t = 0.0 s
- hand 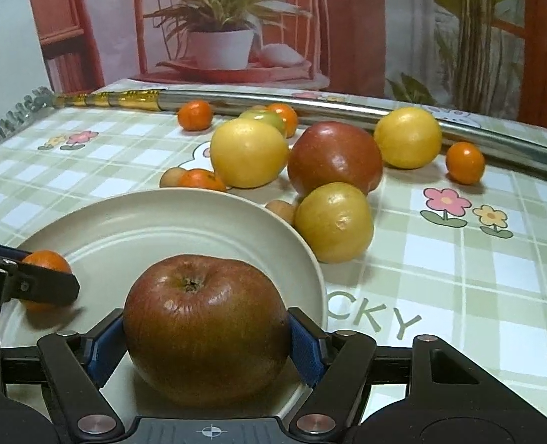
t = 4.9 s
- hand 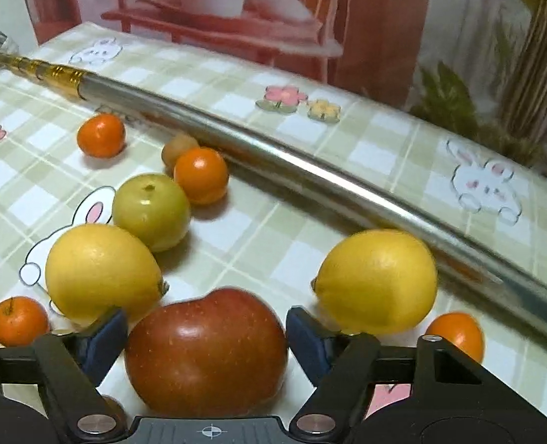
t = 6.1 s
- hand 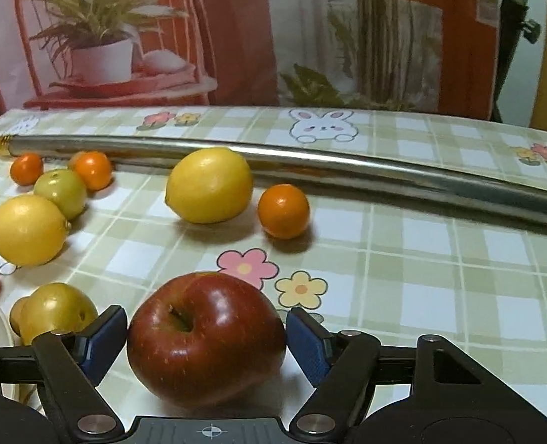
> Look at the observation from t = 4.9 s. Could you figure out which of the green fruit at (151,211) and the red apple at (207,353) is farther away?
the green fruit
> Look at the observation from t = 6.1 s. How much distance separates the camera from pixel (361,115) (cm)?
roughly 41.4 cm
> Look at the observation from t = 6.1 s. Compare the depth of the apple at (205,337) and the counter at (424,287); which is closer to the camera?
the apple
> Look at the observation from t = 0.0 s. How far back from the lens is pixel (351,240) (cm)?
roughly 21.5 cm
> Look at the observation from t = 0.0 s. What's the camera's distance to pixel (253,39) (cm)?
roughly 69.4 cm
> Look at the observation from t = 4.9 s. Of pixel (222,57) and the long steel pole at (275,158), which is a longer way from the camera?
pixel (222,57)
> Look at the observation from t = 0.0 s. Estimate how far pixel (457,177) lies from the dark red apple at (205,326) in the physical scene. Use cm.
roughly 27.5 cm
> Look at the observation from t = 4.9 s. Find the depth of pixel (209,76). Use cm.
roughly 37.1 cm
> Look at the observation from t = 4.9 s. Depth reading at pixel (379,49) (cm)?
roughly 49.6 cm
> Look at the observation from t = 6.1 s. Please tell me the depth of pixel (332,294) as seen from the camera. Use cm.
roughly 22.3 cm
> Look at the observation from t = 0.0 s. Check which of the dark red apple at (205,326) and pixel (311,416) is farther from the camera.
the dark red apple at (205,326)
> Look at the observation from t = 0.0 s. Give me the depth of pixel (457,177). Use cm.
roughly 30.0 cm
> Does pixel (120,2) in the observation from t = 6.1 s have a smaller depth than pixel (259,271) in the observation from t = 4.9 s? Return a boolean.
false
